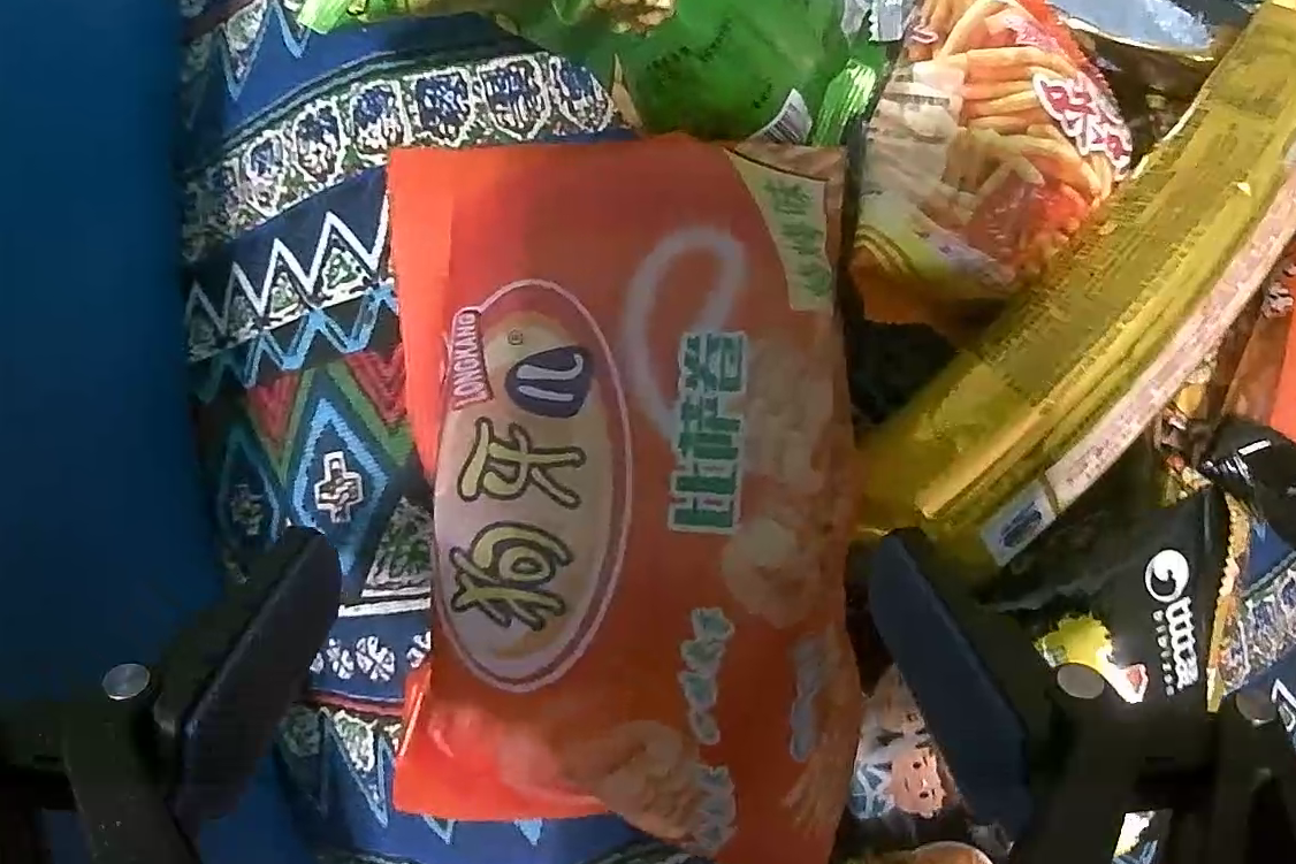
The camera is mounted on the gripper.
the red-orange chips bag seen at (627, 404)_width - 69 millimetres.
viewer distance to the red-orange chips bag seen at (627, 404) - 112 millimetres.
